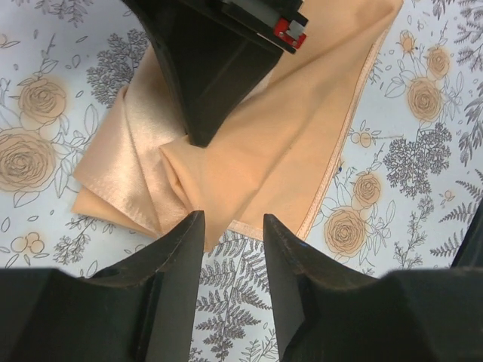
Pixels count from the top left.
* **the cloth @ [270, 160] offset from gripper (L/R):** 2.7 cm right.
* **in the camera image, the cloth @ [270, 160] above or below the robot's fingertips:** Above.
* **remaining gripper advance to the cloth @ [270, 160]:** 7.2 cm.
